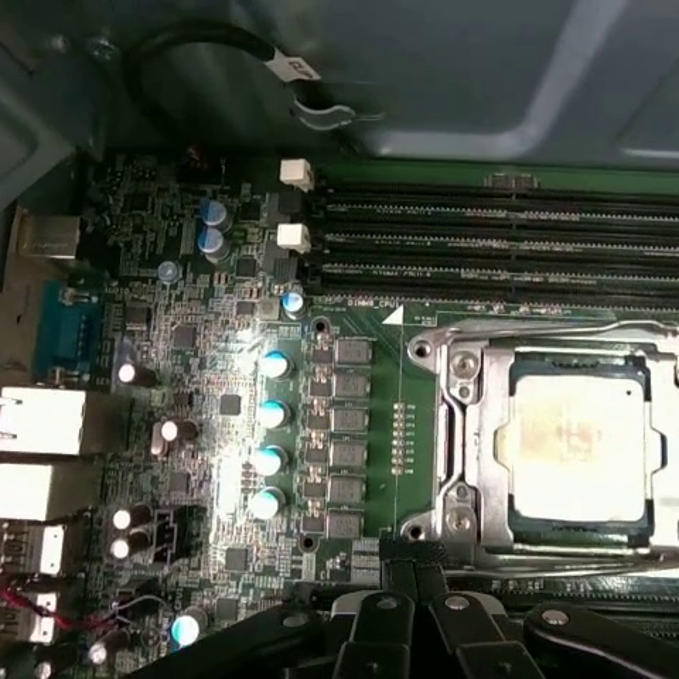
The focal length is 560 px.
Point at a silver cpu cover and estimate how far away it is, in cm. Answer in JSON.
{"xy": [575, 427], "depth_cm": 16.5}
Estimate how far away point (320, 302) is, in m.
0.178
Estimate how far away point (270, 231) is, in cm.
18.2
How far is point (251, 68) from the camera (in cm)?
14.3
